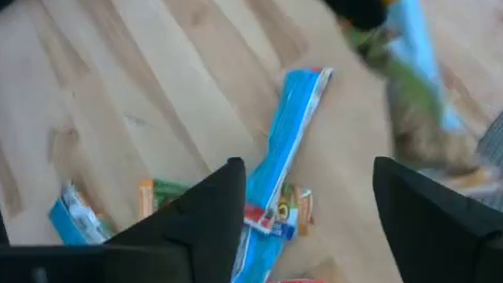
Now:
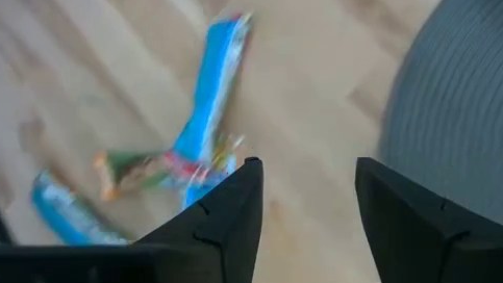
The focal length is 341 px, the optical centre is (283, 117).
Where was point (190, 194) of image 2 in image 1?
[251, 243]
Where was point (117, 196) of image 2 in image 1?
hidden
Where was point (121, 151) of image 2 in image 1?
[167, 181]
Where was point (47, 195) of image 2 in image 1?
[74, 211]
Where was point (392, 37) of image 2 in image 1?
[469, 119]
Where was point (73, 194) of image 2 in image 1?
[99, 217]
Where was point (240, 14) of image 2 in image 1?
[319, 68]
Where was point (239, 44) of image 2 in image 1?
[318, 95]
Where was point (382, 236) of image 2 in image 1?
on the gripper
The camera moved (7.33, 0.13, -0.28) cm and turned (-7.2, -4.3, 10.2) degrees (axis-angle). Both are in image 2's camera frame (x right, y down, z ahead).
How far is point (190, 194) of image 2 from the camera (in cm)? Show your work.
Same point in image 1: (251, 243)
Lens distortion: small
With the camera's turn undone = (251, 243) rotated by (7.2, 4.3, -10.2) degrees = (295, 197)
Parallax in x = 295 - 190 = 105 px
Pixels from centre = 295 - 283 = 12 px
Depth = (focal length * move right - pixels from centre * move ahead) / parallax = (341 * 7.33 - 12 * (-0.28)) / 105 = (2499.53 - (-3.36)) / 105 = 2502.89 / 105 = 23.8 cm
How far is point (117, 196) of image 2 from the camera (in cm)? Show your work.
Same point in image 1: hidden, so can't triangulate
Estimated depth ~ 28.3 cm
